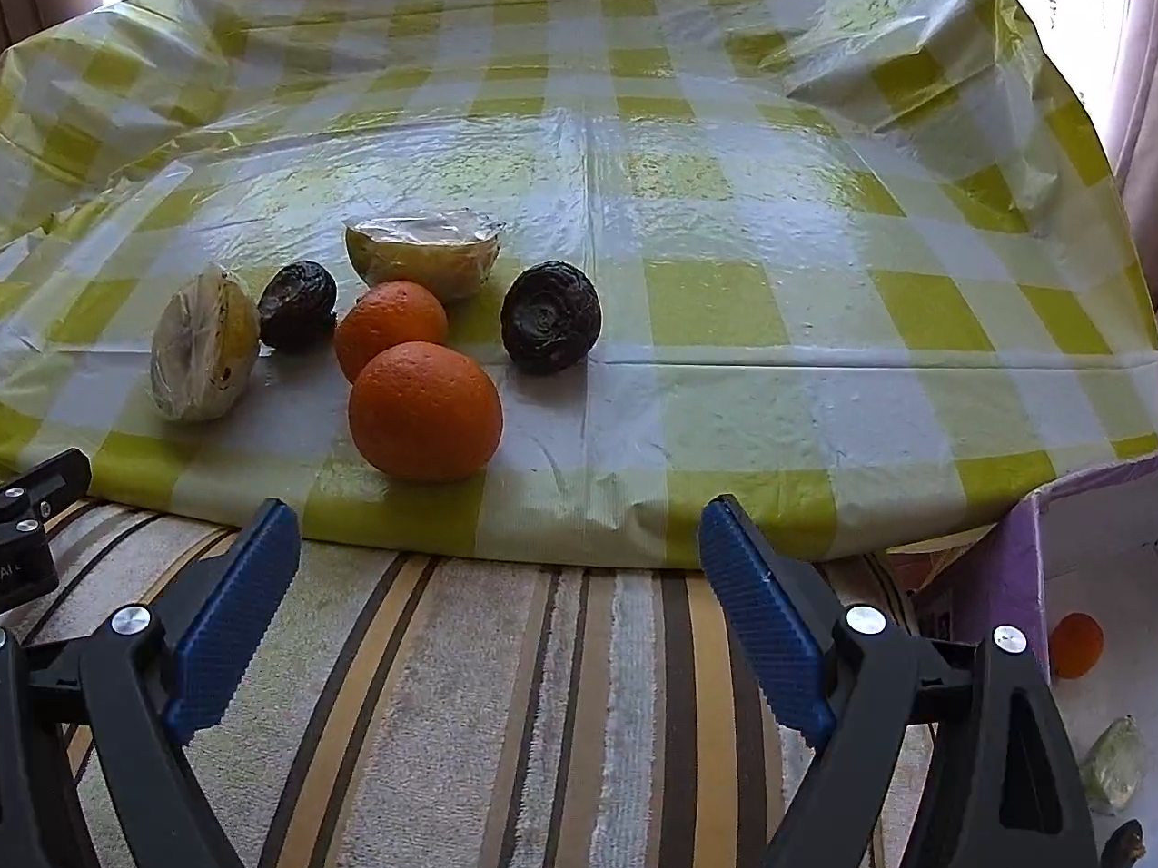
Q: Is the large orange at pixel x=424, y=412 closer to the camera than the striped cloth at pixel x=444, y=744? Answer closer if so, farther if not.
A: farther
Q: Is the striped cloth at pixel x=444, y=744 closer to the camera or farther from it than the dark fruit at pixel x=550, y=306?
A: closer
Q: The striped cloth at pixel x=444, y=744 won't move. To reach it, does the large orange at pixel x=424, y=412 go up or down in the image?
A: down
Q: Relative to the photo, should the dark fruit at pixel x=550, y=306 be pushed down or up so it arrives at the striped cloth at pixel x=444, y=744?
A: down
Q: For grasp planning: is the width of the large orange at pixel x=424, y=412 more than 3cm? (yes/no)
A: yes
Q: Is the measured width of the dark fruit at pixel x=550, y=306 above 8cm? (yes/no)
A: no
